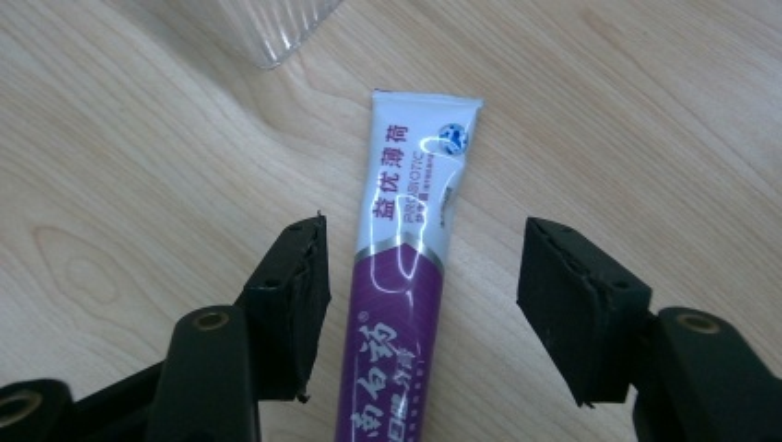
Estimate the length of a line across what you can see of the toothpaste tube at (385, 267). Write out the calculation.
Physical span ≈ 3.3 cm
Edges: (354, 264), (442, 274)
Span in the image = √((442 - 354)² + (274 - 264)²) = 89 px
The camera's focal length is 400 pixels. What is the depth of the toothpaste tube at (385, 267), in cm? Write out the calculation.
Depth = focal length · physical span / span in the image = 400 · 3.3 / 89 = 14.8 cm
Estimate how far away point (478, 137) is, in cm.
17.4
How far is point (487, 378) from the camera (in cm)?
15.9
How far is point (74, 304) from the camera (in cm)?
15.9
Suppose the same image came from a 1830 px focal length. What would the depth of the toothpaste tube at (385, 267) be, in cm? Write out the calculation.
Depth = focal length · physical span / span in the image = 1830 · 3.3 / 89 = 67.9 cm
